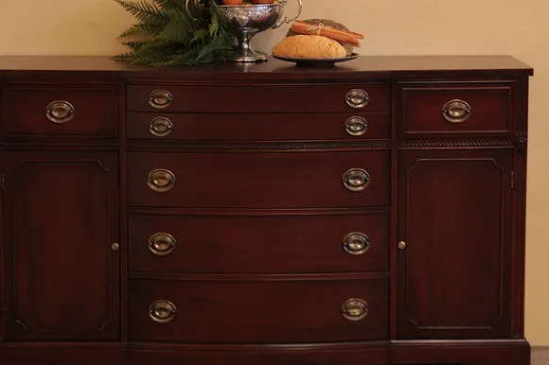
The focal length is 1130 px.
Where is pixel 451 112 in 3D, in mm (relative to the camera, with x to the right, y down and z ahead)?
(479, -189, 3070)

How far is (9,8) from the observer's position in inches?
131

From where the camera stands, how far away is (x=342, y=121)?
3.05 metres

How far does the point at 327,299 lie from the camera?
3.15 meters

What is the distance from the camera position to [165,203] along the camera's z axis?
3086 millimetres

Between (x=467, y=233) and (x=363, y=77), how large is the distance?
53cm

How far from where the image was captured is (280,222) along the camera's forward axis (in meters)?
3.10

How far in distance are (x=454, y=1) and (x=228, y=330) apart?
1181 millimetres

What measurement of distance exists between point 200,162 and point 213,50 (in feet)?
1.08

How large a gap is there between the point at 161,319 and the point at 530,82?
4.30 feet

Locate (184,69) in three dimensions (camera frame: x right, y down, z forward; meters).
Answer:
(-0.24, -0.31, 3.04)

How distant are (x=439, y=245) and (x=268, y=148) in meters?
0.56

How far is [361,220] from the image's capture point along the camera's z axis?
3122 millimetres

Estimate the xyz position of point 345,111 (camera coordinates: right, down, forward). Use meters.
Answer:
(0.19, -0.19, 3.04)

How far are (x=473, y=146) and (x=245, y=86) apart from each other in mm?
645

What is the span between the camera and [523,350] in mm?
3212

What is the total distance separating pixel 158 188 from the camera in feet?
10.1

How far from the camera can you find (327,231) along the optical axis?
10.2 ft
